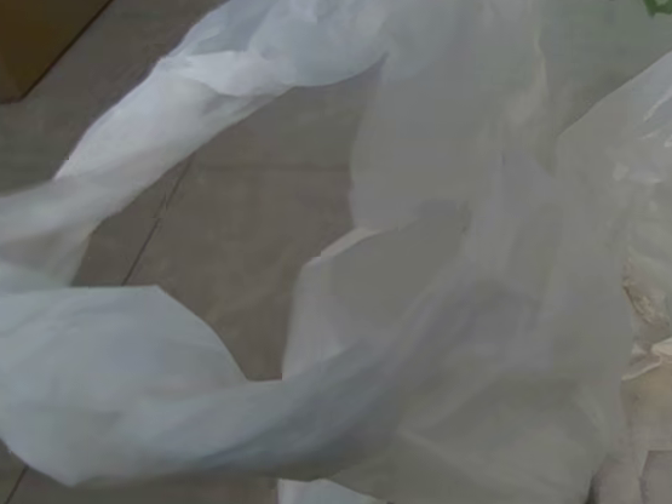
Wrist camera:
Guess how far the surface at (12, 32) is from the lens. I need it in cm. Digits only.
162.0
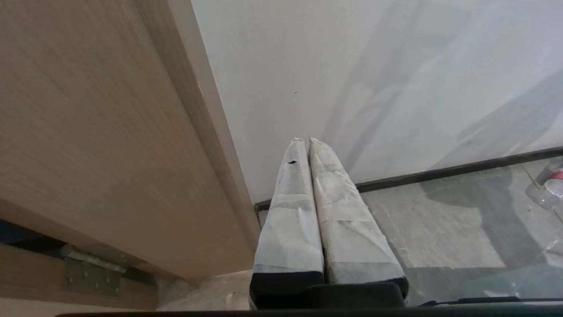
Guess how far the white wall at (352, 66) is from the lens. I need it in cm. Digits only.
40.9
